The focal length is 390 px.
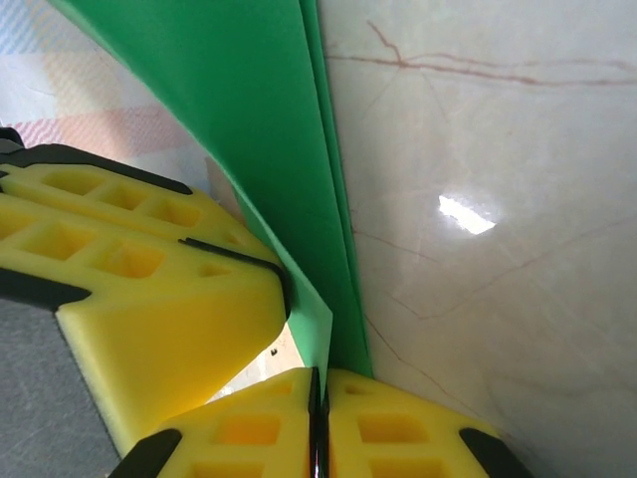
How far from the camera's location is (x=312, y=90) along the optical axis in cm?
6.3

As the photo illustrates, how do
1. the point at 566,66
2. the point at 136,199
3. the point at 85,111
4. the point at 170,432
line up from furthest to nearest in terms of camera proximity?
the point at 85,111
the point at 136,199
the point at 170,432
the point at 566,66

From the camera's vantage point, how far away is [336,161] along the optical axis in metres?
0.067

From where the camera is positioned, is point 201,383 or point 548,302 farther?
point 201,383

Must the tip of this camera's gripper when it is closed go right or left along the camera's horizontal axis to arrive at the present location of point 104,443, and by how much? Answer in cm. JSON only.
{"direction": "left", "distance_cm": 3.8}

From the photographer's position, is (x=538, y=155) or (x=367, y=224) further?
(x=367, y=224)

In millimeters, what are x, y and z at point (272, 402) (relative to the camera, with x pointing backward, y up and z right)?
(-72, -30, -8)

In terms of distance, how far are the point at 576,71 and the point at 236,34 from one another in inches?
1.97

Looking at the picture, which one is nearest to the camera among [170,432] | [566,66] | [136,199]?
[566,66]

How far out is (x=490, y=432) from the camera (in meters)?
0.063

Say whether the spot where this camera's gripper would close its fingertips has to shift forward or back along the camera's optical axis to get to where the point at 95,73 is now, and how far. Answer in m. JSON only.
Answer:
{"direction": "forward", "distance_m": 0.055}

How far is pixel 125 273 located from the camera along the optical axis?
0.073 metres

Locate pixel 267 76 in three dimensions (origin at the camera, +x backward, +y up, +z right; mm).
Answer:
(-66, 28, -8)

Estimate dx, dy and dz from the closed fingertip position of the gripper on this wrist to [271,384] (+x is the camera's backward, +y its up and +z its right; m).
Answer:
(0.013, 0.006, -0.010)

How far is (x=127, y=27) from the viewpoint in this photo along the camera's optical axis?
0.234 ft

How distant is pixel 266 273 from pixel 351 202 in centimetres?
2.3

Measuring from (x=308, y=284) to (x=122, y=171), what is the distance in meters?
0.058

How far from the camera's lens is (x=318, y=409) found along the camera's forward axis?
0.083 meters

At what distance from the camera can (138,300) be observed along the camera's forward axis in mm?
61

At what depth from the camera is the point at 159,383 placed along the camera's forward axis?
67mm

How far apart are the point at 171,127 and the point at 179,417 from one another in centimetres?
8.1

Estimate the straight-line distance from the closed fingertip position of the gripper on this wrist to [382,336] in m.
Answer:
0.027

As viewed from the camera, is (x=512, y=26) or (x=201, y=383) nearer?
(x=512, y=26)

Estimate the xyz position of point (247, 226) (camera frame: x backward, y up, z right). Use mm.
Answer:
(-94, 3, -16)

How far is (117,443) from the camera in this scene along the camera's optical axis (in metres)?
0.067

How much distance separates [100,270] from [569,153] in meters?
0.070

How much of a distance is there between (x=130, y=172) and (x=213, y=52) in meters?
0.045
